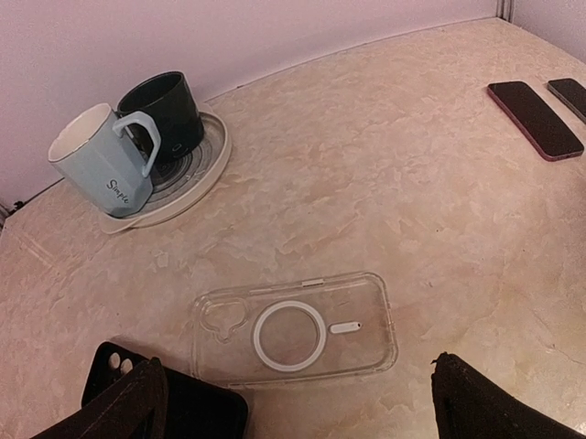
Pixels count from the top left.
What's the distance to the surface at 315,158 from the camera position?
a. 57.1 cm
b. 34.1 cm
b. 34.1 cm

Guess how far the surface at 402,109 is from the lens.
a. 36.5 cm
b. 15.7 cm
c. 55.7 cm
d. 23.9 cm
a. 36.5 cm

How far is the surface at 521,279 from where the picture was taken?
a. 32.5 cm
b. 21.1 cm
b. 21.1 cm

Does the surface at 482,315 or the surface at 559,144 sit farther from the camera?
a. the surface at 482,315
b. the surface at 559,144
b. the surface at 559,144

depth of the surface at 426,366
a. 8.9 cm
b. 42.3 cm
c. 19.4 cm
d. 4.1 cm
c. 19.4 cm

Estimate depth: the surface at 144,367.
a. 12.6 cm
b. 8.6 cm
b. 8.6 cm

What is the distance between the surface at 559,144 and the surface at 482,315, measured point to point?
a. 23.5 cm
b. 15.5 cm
a. 23.5 cm

